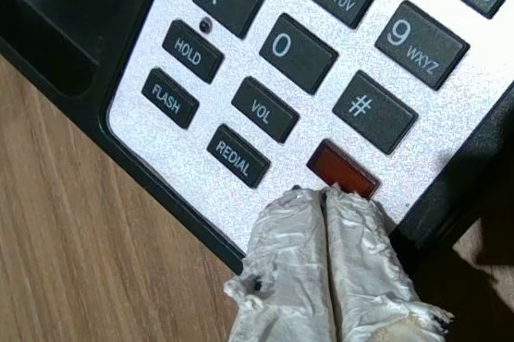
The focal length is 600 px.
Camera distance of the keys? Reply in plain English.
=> 0.11 m or so.
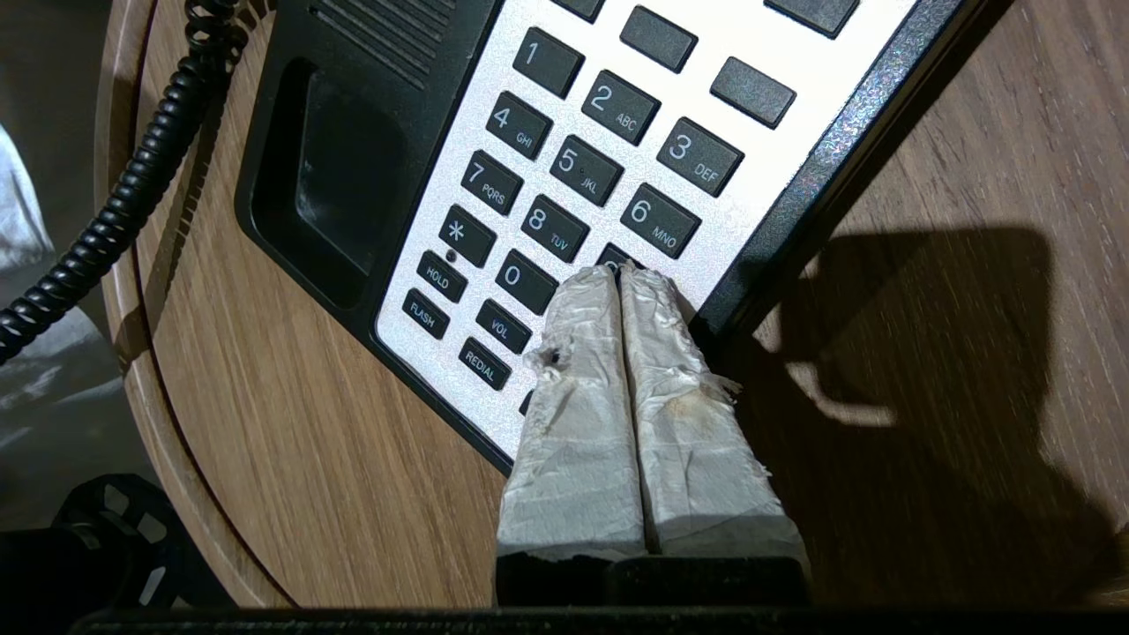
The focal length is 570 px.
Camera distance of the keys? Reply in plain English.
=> 0.12 m or so.
